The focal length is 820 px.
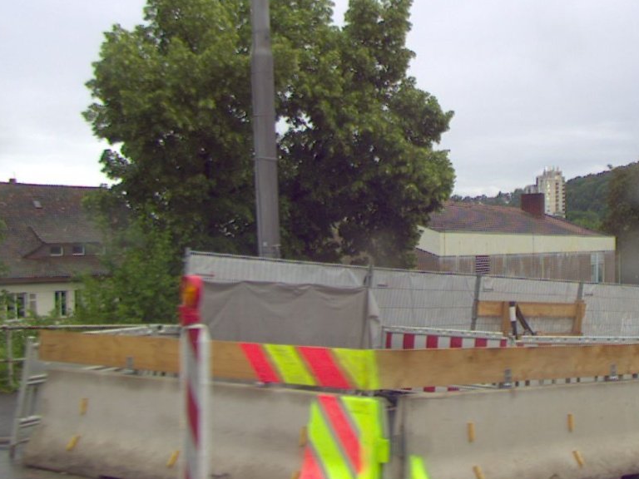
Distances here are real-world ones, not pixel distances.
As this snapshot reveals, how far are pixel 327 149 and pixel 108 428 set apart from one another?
887cm

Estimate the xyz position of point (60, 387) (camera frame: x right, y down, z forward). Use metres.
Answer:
(-2.23, 1.24, 7.25)

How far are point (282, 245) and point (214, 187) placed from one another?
5.52 ft

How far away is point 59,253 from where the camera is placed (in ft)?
171

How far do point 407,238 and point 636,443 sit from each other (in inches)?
361

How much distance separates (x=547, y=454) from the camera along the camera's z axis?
6.47 meters

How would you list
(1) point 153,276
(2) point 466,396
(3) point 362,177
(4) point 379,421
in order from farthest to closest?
1. (3) point 362,177
2. (1) point 153,276
3. (2) point 466,396
4. (4) point 379,421

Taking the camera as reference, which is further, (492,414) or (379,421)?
(492,414)

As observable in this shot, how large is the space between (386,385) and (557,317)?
481 inches

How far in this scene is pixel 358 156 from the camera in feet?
52.2

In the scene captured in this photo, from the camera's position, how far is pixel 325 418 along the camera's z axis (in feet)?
18.6

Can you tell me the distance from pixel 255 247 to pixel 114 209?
2576 millimetres

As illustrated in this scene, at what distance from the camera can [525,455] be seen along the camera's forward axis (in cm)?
631

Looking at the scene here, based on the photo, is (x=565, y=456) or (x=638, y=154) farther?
(x=638, y=154)

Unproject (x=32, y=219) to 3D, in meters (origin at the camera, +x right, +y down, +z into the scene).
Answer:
(-17.80, -1.08, 52.92)

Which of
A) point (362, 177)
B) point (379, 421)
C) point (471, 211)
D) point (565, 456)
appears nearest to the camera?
point (379, 421)

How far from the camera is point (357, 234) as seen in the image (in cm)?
1841

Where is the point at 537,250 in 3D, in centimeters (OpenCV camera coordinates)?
(1022, 48, 3764)

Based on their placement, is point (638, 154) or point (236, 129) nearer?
point (236, 129)

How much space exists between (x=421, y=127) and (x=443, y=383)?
435 inches

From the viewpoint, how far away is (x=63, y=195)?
56166 mm

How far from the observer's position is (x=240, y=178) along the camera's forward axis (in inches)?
555

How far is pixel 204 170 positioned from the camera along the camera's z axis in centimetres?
1537
